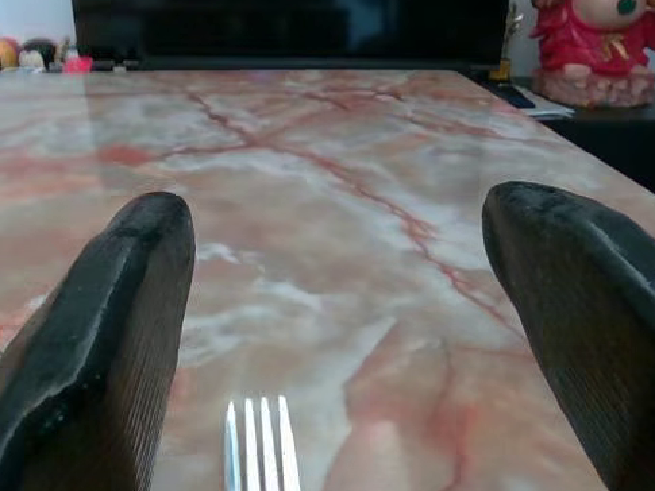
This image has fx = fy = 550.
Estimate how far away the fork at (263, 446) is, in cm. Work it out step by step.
Physical size ≈ 2.5 cm
Edge pixels: (224, 446), (295, 446)
Size in pixels = 295 - 224 = 71 px
Depth = focal length × physical size / size in pixels = 550 × 2.5 / 71 = 19.4 cm
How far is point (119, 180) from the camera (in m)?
0.43
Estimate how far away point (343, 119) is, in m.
0.59
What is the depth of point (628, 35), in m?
1.27
